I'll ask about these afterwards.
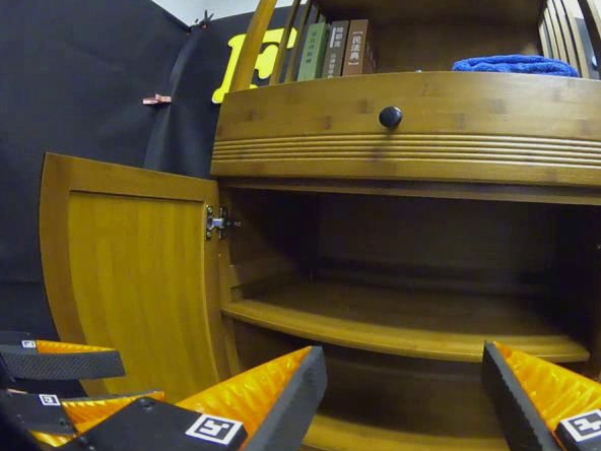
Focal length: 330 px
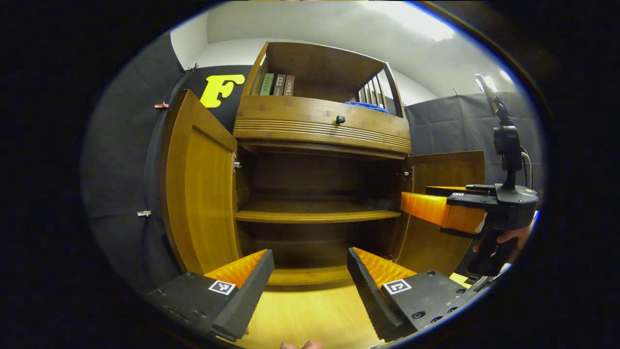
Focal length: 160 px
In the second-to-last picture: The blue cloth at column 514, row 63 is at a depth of 32.5 centimeters.
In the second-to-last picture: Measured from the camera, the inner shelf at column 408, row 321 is 45.9 centimeters away.
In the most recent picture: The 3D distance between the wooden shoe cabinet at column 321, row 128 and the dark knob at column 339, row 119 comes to 6.1 centimeters.
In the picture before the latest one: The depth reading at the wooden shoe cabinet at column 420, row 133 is 30.8 centimeters.
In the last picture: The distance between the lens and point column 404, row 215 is 45.6 centimeters.
